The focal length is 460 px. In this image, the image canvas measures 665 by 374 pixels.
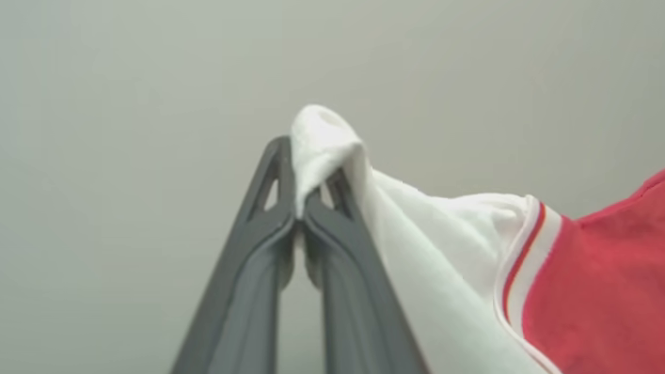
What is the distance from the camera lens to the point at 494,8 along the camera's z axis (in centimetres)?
59.7

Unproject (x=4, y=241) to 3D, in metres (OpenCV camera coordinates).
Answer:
(-0.388, 0.067, 0.513)

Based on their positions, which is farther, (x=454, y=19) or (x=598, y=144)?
(x=598, y=144)

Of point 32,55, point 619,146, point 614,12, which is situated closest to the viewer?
point 32,55

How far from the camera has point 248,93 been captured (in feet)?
1.767

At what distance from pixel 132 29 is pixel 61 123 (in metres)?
0.136

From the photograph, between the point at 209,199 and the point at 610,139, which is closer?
the point at 209,199

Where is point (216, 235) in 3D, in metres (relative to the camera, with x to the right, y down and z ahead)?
(-0.147, 0.061, 0.583)

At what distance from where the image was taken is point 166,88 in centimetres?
51.0

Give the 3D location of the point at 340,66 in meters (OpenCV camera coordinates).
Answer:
(0.010, -0.151, 0.561)

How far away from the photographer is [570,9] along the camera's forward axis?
24.76 inches

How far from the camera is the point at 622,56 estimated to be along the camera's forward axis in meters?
0.675

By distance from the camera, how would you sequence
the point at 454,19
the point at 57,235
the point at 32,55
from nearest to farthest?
the point at 32,55, the point at 57,235, the point at 454,19

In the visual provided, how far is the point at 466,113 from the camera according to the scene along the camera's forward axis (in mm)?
630

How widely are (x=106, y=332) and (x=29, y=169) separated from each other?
0.230 m

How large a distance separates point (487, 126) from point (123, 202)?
0.487m

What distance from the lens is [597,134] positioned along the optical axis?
703 millimetres

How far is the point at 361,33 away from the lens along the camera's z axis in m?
0.556

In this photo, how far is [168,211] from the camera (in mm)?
557

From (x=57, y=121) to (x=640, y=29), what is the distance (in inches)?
31.16

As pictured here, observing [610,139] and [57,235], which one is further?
[610,139]

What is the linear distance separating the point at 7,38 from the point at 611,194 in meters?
0.846

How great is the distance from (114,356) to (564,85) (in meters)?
0.710
